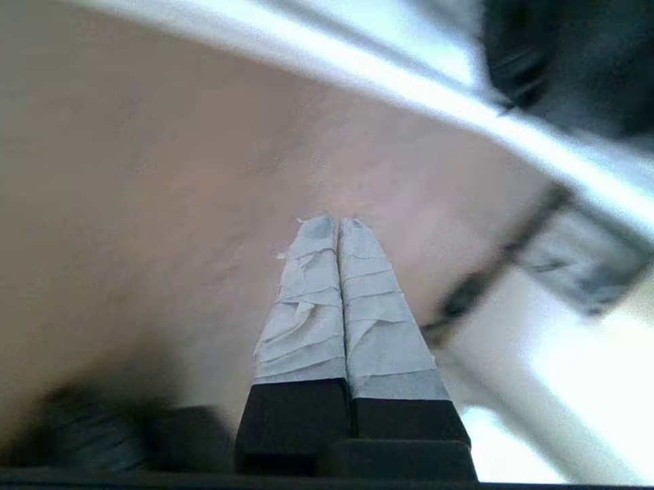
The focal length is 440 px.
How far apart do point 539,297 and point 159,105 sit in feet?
7.985

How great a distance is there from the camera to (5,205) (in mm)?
270

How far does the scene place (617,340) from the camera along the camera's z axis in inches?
88.97

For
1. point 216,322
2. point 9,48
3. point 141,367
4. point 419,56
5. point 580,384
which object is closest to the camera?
point 9,48

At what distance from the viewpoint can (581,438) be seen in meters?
2.386

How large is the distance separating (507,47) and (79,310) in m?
0.393

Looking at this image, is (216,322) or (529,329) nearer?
(216,322)

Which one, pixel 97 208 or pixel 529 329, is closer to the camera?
pixel 97 208

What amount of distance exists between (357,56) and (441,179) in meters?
0.630

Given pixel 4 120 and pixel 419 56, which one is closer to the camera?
pixel 4 120

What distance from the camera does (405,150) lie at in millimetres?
703

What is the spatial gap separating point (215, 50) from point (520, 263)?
7.756 ft

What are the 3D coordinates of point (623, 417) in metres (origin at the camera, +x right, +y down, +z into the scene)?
(1.455, 0.856, 2.296)

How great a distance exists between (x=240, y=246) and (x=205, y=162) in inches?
5.72

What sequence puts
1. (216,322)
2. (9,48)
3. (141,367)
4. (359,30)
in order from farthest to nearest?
(216,322), (141,367), (359,30), (9,48)

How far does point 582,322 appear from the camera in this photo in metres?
2.328

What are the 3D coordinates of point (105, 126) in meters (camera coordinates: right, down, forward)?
(-0.152, -0.082, 0.292)

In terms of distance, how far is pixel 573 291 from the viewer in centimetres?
232.6

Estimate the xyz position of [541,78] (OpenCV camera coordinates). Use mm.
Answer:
(148, -116, 321)

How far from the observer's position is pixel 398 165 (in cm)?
71.4

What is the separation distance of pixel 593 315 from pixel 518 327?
347 mm

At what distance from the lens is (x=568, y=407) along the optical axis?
240.5 cm

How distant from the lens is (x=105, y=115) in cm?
28.8
